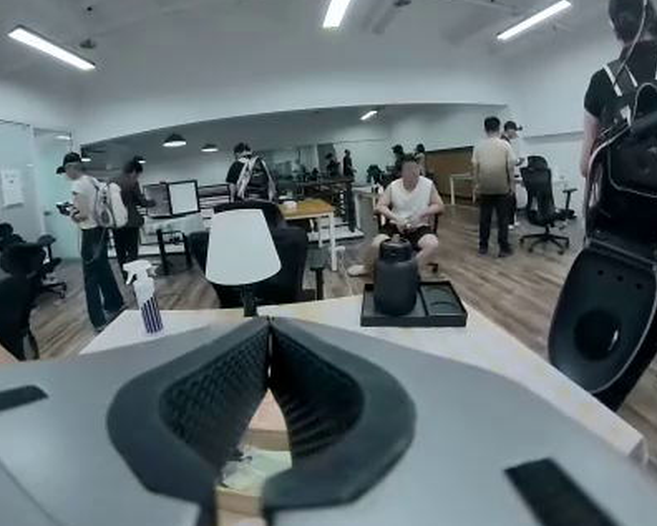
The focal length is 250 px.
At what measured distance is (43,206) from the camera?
211.2 cm

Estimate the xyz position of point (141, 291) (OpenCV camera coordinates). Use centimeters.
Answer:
(-53.7, 11.1, 62.7)

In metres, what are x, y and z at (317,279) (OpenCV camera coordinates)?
(-0.055, 0.089, 1.354)

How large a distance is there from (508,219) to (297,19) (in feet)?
13.14

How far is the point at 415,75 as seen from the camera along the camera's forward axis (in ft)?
10.97

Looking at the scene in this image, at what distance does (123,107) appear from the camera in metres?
2.51

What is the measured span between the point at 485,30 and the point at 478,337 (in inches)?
196.17

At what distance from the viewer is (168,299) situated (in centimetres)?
236.1

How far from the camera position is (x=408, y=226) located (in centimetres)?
232.0

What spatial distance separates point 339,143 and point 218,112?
9.711ft

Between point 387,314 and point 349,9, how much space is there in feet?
12.98

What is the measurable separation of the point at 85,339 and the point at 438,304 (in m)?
2.53

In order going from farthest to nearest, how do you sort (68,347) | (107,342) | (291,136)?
(291,136) → (68,347) → (107,342)

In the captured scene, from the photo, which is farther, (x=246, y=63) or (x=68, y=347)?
(x=246, y=63)

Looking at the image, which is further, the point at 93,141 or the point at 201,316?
the point at 93,141

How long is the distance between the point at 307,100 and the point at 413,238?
8.204 feet

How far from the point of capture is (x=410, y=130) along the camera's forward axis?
17.648 ft

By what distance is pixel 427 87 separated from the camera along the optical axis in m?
3.44

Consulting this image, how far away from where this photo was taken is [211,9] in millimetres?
1953

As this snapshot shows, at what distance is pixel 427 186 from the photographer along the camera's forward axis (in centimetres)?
224.0

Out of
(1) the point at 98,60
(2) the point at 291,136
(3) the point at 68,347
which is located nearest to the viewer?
(3) the point at 68,347

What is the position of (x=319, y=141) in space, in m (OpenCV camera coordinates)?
(-0.133, -2.617, 5.050)
